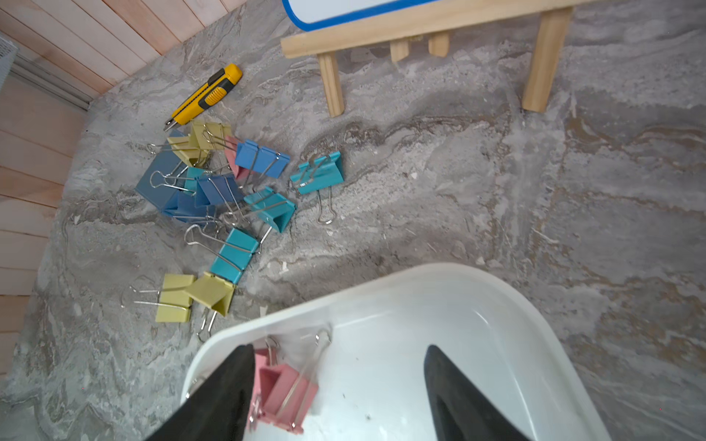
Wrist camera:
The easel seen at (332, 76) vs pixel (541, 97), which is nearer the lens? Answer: pixel (541, 97)
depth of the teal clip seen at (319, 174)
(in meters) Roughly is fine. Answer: ~0.25 meters
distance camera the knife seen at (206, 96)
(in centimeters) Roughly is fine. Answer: ~38 centimeters
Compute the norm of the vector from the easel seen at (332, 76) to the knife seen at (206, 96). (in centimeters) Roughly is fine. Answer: ~24 centimeters
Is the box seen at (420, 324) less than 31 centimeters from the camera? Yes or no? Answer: yes
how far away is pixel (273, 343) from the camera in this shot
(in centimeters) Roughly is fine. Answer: ~23 centimeters
